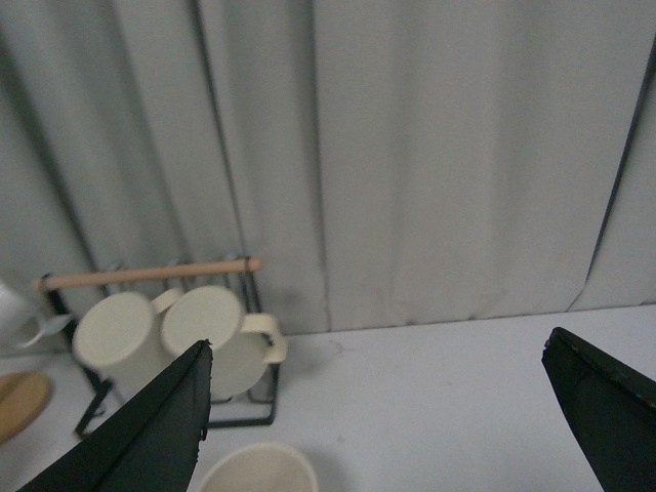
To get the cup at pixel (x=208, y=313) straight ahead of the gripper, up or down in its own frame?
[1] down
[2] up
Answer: 1
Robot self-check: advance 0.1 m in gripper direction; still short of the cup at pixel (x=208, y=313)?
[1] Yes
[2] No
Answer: 1
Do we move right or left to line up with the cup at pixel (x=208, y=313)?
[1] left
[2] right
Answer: 1
